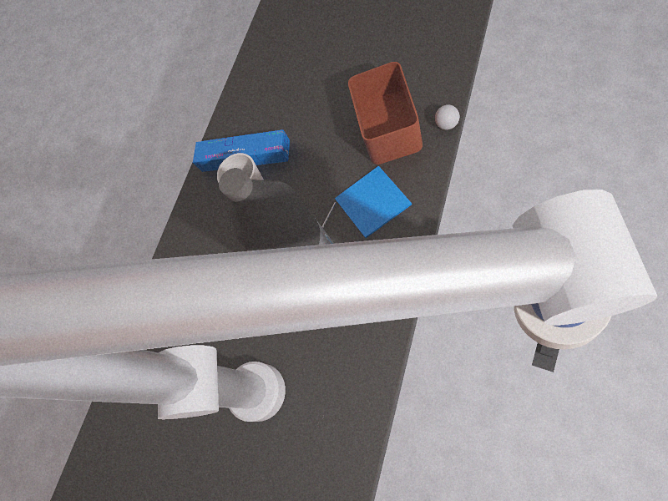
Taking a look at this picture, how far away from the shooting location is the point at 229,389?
0.546 metres

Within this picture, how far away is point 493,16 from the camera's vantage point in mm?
1653

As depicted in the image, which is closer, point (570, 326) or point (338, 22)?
point (570, 326)

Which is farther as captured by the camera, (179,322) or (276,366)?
(276,366)

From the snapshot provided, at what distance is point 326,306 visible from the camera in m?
0.243

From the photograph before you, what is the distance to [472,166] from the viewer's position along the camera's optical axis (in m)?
1.468

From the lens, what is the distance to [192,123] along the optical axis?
1.886 m

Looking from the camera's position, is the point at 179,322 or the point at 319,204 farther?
the point at 319,204

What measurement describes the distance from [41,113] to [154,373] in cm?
232.2

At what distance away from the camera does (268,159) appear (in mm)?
815

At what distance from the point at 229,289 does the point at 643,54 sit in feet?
5.696

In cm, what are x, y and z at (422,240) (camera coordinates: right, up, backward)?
(5.3, 0.6, -26.5)

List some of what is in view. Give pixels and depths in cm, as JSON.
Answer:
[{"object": "ball", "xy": [447, 117], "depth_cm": 72.0}, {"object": "bin", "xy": [386, 113], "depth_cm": 79.5}, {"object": "tile", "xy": [372, 201], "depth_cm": 73.9}, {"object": "box", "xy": [250, 144], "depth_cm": 81.3}]

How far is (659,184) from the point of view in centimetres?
128.9

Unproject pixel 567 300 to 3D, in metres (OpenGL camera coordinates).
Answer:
(0.139, -0.030, -0.265)

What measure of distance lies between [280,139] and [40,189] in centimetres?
172.1

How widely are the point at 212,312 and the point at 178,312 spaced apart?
17mm

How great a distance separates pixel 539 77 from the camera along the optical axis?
1514 millimetres
